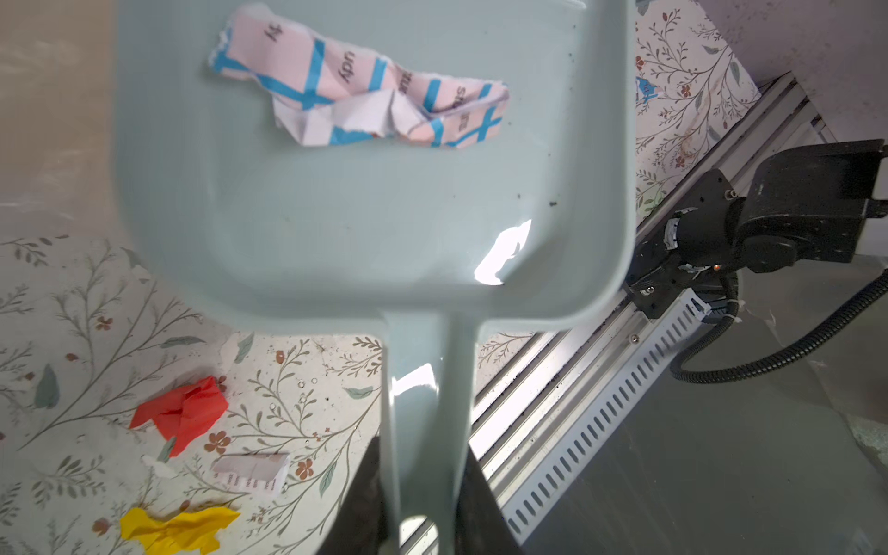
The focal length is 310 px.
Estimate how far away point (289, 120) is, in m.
0.083
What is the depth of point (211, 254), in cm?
7.9
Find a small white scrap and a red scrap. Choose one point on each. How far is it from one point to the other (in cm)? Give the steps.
Small white scrap: at (249, 473), depth ≈ 26.4 cm
Red scrap: at (184, 412), depth ≈ 24.9 cm
Gap across the image ≈ 6.9 cm
Depth gap = 26.4 − 24.9 = 1.5 cm
Distance = √(gap across the image² + depth gap²) = √(6.9² + 1.5²) = 7.1 cm
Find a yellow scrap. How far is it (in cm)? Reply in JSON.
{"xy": [177, 528], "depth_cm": 25.3}
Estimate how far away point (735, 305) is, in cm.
38.1
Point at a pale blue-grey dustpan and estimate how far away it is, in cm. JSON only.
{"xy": [385, 201], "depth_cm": 9.2}
